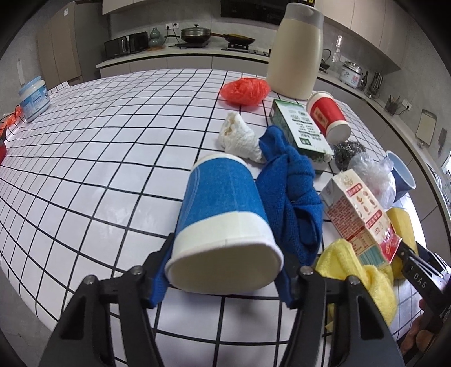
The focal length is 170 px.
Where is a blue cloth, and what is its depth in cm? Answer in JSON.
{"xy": [290, 192], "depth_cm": 13.1}
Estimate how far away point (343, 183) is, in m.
0.144
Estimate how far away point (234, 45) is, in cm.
125.6
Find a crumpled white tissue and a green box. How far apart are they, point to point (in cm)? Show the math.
Crumpled white tissue: pixel (240, 138), depth ≈ 18.1 cm
Green box: pixel (301, 130), depth ≈ 19.1 cm
Offset in the image plane ≈ 8.4 cm
Depth offset = 19.1 - 18.1 = 1.0 cm
Straight-line distance = √(offset in the image plane² + depth offset²) = √(8.4² + 1.0²) = 8.5 cm
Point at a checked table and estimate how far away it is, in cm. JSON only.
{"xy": [98, 169], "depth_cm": 17.5}
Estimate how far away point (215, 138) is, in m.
0.220
